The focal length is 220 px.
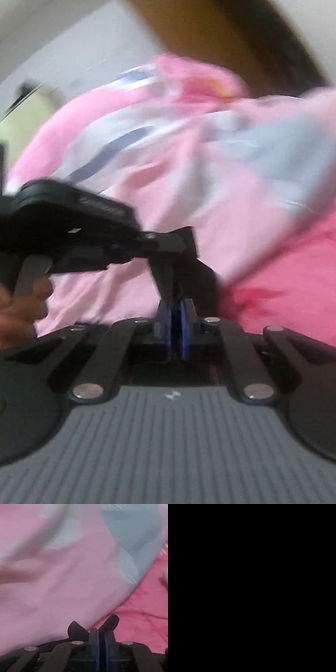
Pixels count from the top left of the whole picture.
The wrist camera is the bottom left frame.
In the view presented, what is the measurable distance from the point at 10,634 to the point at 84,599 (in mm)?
96

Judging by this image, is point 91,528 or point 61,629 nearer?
point 61,629

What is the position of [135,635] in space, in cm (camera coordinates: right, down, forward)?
(6.8, 6.4, 27.5)

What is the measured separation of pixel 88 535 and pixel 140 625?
14.2cm

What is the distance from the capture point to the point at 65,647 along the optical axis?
9.7cm

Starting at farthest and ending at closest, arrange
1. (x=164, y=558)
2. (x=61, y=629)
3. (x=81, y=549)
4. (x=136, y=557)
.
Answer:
1. (x=164, y=558)
2. (x=136, y=557)
3. (x=81, y=549)
4. (x=61, y=629)

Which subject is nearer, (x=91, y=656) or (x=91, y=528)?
(x=91, y=656)

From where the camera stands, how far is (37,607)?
22.2cm

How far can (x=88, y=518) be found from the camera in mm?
280

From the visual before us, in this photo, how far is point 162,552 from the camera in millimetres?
396

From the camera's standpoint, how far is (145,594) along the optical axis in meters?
0.334

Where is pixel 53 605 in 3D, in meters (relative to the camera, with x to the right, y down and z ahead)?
(-0.033, 0.019, 0.233)

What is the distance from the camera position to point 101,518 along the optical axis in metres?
0.289

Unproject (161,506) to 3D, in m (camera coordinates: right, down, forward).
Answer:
(0.143, -0.152, 0.365)

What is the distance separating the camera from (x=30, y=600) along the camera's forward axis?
0.721ft

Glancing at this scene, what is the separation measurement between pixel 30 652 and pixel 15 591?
133 mm

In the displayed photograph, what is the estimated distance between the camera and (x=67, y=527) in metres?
0.262

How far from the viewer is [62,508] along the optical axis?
0.244 metres

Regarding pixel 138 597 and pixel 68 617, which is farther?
pixel 138 597

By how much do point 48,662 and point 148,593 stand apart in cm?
28.3

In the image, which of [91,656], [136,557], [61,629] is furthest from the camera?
[136,557]

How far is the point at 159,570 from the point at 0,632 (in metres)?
0.306

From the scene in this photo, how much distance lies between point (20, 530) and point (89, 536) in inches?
3.96
